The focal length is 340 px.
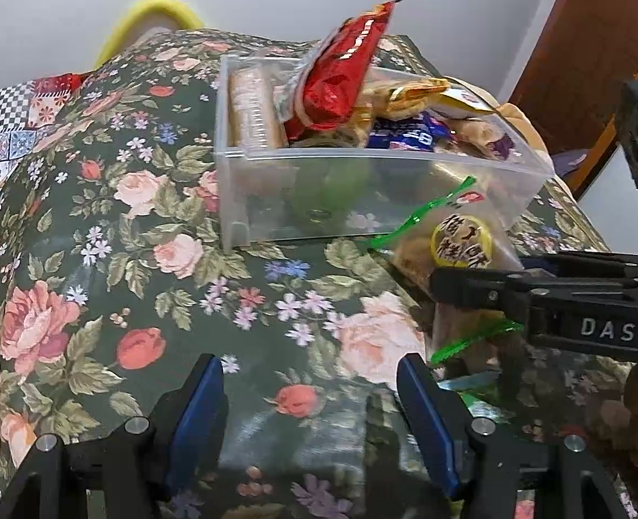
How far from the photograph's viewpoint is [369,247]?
21.7cm

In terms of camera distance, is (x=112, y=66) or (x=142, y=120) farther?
(x=112, y=66)

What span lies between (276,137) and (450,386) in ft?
0.567

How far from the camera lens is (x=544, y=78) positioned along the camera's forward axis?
151.3cm

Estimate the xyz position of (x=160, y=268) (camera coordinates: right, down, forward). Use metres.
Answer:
(-0.101, 0.005, 0.195)

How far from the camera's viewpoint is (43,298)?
15.3 cm

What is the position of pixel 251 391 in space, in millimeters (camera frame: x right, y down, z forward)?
(-33, 64, 151)

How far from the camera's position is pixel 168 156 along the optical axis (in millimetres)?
251

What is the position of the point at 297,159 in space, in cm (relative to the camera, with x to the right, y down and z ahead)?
(-1.0, -5.0, 16.1)

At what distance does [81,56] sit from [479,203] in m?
1.446

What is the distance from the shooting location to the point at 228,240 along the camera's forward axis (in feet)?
0.658

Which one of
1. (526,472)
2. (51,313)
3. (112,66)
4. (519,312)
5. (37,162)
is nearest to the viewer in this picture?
(526,472)

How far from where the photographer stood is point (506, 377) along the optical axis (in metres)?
0.163

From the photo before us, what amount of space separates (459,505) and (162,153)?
12.34 inches

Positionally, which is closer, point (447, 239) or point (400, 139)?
point (447, 239)

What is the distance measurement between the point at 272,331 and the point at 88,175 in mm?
190

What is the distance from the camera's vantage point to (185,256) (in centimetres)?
20.5

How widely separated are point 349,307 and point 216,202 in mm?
125

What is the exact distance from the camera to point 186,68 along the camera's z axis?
1.073 feet

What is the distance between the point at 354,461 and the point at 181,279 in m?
0.143

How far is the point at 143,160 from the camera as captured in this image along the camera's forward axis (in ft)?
0.782

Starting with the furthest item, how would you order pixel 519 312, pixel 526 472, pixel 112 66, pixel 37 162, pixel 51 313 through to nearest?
pixel 112 66 > pixel 37 162 > pixel 51 313 > pixel 519 312 > pixel 526 472
